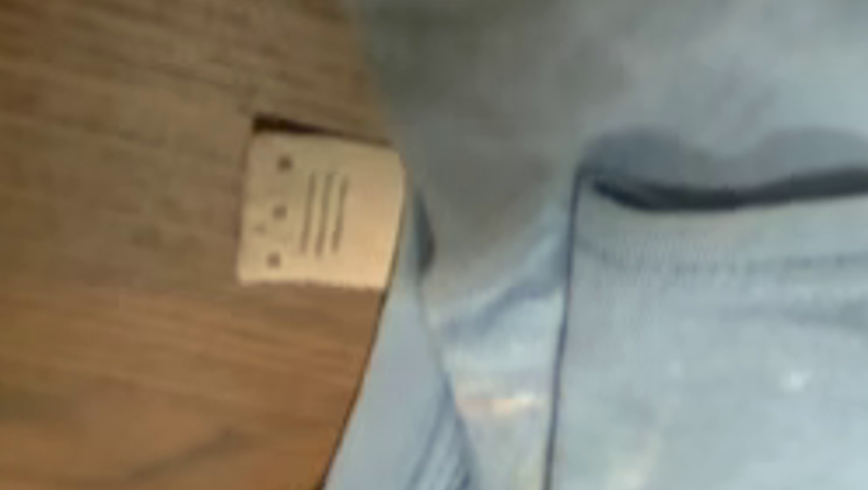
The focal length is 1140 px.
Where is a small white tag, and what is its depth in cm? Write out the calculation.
Location: (323, 194)
Edges: (242, 205), (396, 216)
Size in pixels = √((396 - 242)² + (216 - 205)²) = 154 px
True size ≈ 2.2 cm
Distance = focal length · true size / size in pixels = 1140 · 2.2 / 154 = 16.3 cm
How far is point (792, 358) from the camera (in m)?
0.185
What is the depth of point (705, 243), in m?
0.174
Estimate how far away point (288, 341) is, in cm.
18.3
